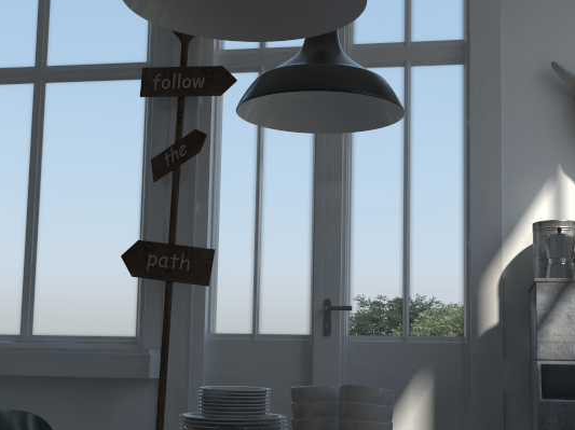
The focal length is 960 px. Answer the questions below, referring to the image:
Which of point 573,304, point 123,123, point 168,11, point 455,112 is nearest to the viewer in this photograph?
point 168,11

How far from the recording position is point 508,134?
14.5 feet

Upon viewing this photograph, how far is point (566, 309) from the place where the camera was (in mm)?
3624

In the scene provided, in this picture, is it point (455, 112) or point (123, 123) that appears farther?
point (123, 123)

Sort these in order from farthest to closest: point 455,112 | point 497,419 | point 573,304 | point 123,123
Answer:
1. point 123,123
2. point 455,112
3. point 497,419
4. point 573,304

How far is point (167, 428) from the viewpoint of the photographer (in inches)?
178

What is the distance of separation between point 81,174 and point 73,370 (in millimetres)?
1017

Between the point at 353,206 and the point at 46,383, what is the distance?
1.73 m

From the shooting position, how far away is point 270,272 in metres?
4.62

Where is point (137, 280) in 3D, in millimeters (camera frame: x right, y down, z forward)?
(-742, 327, 4747)

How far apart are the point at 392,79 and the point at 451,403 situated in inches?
61.7

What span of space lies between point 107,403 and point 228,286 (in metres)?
0.81

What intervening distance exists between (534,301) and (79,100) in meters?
2.55

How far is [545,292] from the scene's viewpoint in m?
3.65

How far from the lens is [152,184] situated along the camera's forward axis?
4.72 m

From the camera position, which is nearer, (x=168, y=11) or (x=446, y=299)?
(x=168, y=11)

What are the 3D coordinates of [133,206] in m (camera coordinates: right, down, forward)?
(-0.77, -0.04, 4.81)

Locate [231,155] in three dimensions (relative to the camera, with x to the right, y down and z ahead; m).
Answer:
(-0.28, -0.29, 4.74)

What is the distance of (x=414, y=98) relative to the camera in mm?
4598

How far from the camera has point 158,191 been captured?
471 centimetres

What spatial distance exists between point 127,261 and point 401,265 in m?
1.28

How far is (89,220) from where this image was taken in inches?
191

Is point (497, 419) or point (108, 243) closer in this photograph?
point (497, 419)
